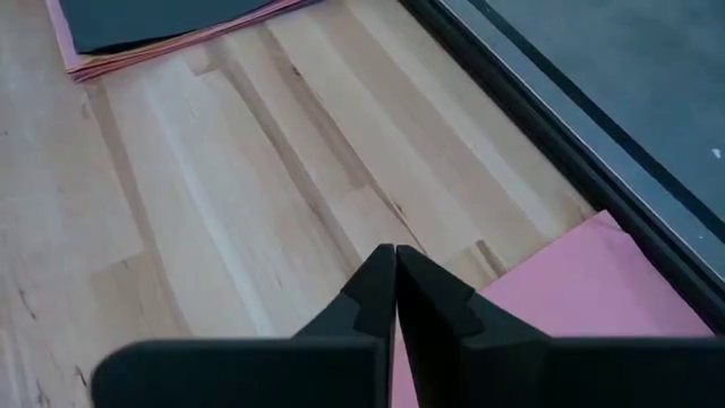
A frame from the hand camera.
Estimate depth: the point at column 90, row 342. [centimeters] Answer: 23.5 centimetres
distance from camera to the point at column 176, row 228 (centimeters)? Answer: 27.1 centimetres
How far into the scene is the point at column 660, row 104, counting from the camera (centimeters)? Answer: 36.1 centimetres
